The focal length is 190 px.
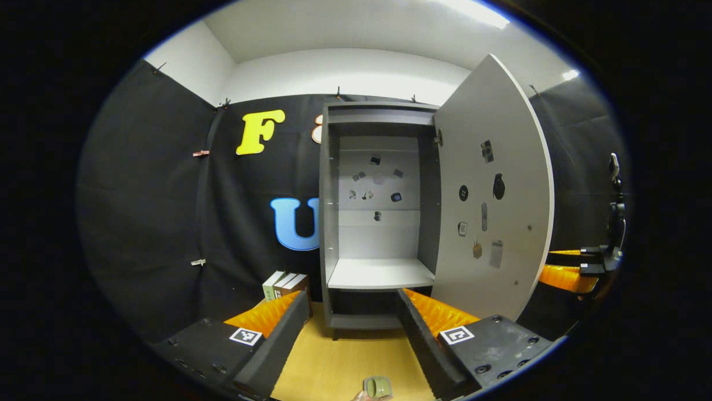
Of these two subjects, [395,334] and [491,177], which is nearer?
[491,177]

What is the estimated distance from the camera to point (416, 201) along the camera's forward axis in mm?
796

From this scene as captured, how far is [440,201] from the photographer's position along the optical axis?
557mm

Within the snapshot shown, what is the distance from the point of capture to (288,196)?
37.33 inches

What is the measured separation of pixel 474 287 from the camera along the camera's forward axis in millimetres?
297

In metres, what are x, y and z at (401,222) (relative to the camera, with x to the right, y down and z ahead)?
(0.199, 0.109, 0.795)

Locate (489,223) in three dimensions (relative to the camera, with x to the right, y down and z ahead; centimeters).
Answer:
(25.8, 4.7, 29.0)

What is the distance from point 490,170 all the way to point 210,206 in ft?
4.052

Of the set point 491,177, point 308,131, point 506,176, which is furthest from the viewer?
point 308,131

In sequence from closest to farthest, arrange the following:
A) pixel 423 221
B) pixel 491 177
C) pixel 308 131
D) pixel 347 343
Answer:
pixel 491 177 < pixel 347 343 < pixel 423 221 < pixel 308 131

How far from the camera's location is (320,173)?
0.524m

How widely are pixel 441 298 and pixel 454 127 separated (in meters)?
0.549

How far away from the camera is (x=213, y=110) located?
822mm

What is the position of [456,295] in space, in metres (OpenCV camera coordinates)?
(0.255, 0.267, 0.357)

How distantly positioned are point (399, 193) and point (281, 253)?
0.717 metres

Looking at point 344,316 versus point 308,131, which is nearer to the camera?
point 344,316

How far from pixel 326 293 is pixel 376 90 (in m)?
1.324

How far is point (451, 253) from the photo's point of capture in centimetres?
43.7

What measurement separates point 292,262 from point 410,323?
0.971 meters

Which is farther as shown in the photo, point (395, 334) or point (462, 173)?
point (395, 334)

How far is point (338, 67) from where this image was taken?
1.043m

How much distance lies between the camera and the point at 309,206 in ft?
3.165

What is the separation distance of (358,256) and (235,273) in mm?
747
